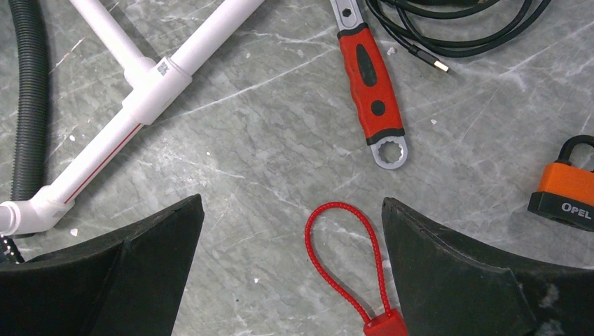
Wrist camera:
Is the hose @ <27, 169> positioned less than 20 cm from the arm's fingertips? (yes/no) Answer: No
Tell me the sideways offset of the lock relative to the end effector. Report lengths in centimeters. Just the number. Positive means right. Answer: +20.2
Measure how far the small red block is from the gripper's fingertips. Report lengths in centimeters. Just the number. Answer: 17.1
